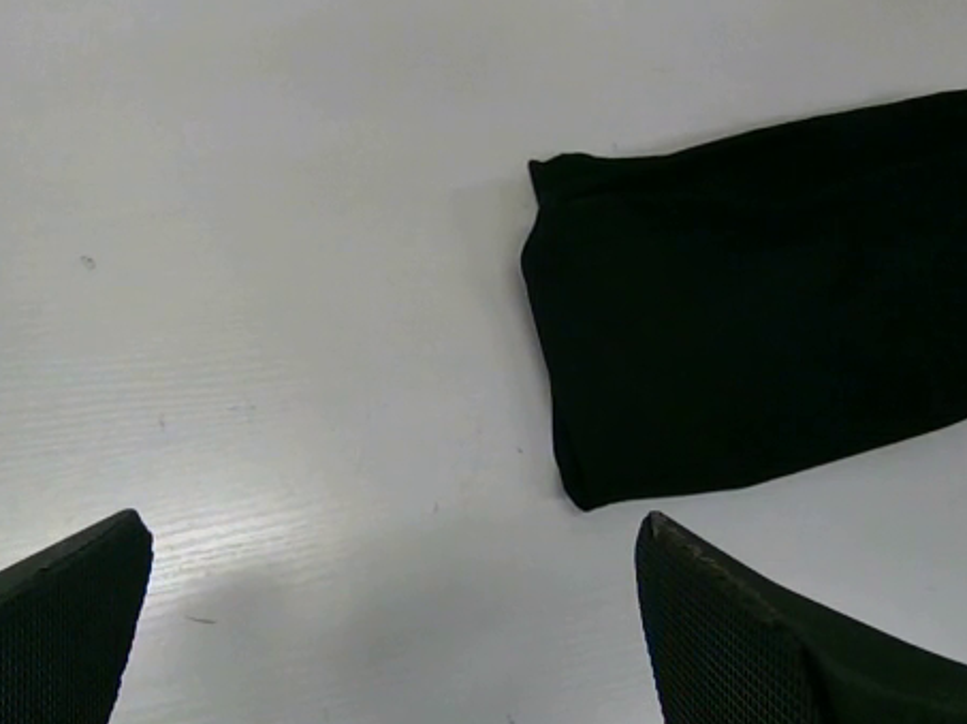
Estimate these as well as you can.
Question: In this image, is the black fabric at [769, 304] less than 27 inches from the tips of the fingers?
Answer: yes

